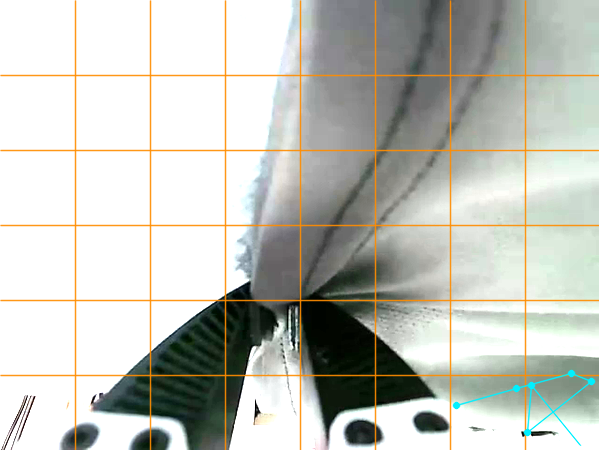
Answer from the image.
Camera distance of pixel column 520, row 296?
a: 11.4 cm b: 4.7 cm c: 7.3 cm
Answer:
a: 11.4 cm
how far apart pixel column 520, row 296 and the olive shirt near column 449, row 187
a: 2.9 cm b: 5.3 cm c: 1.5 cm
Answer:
b: 5.3 cm
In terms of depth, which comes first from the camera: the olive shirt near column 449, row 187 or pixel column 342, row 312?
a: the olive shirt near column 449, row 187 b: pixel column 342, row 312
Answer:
a: the olive shirt near column 449, row 187
